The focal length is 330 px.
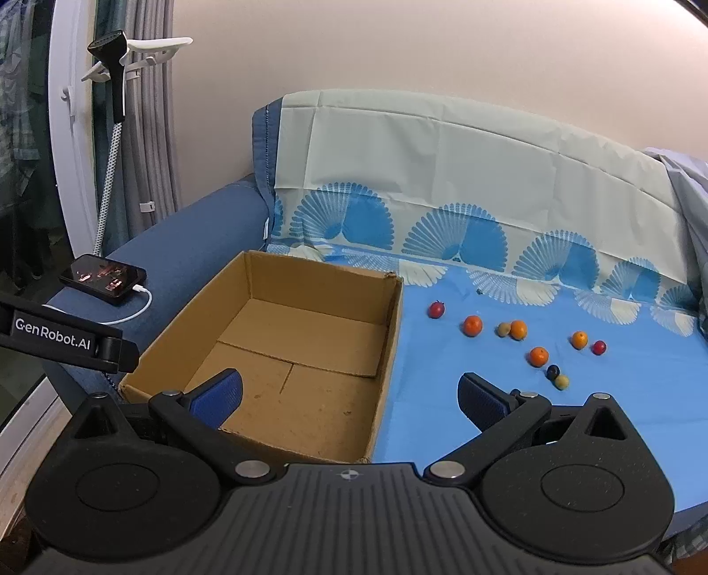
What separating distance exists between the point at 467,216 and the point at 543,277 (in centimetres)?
27.2

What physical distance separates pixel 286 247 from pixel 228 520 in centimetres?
82.5

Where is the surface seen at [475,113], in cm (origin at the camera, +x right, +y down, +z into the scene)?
(29.9, -44.2, 67.2)

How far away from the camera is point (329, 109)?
72.1 centimetres

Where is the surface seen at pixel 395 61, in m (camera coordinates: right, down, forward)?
(0.122, -0.638, 0.731)

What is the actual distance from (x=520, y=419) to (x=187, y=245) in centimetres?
59.0

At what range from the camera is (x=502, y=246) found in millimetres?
775

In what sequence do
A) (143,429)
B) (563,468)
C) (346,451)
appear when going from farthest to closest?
(346,451), (143,429), (563,468)

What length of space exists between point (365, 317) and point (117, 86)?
0.847m

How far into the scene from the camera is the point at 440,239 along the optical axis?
79.6 cm

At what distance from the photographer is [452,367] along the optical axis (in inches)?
21.22

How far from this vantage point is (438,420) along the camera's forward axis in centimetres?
44.5

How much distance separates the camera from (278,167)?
0.790 m

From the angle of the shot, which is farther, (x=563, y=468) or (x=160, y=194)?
(x=160, y=194)

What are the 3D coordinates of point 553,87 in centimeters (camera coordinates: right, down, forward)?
(56.7, -58.5, 66.1)

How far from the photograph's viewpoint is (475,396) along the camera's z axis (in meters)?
0.113

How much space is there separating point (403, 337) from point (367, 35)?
804 mm

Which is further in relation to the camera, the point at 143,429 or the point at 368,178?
the point at 368,178

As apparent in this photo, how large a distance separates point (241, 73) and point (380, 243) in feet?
2.301

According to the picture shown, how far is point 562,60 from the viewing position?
610mm

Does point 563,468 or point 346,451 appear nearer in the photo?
point 563,468

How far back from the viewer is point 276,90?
0.838 metres

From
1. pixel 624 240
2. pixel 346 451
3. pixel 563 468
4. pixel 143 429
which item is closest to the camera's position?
pixel 563 468
